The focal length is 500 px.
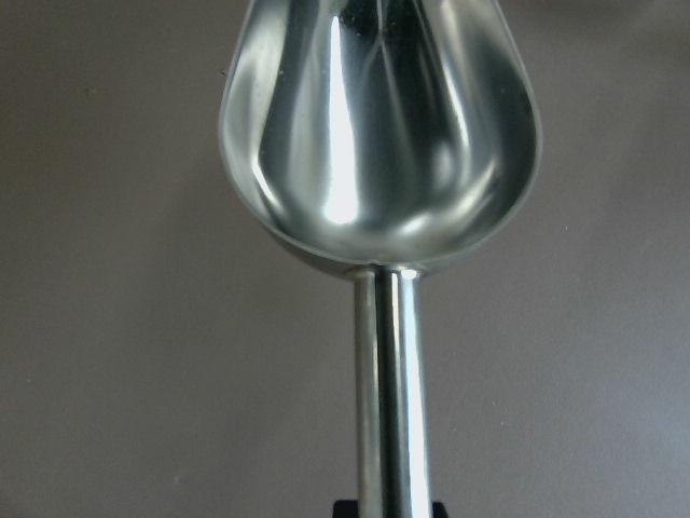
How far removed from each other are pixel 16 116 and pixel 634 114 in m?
0.369

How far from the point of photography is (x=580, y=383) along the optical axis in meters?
0.289

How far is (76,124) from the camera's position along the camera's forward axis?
284 millimetres

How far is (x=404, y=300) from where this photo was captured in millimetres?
116

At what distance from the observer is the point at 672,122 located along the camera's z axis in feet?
1.026

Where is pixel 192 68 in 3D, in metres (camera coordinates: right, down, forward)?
(-0.090, -0.111, 0.293)

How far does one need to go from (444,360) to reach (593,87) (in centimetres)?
19.4

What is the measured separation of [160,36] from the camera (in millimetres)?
294

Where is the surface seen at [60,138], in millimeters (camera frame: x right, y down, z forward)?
(-162, -67, 282)

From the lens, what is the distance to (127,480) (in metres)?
0.263

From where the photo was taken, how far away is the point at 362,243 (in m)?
0.138

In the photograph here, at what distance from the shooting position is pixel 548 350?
0.950 feet

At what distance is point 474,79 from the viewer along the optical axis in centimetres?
15.1

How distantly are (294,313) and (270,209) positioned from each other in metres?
0.150

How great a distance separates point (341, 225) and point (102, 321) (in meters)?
0.192

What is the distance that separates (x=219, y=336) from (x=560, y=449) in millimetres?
203

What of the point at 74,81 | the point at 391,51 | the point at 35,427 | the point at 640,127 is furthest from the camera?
the point at 640,127

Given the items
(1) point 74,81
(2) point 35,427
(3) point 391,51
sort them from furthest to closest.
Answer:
1. (1) point 74,81
2. (2) point 35,427
3. (3) point 391,51

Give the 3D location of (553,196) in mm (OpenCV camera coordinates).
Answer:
(125, -36, 301)

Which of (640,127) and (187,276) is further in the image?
(640,127)

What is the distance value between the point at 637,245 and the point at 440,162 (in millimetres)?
218

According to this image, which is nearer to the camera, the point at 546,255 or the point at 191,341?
the point at 191,341
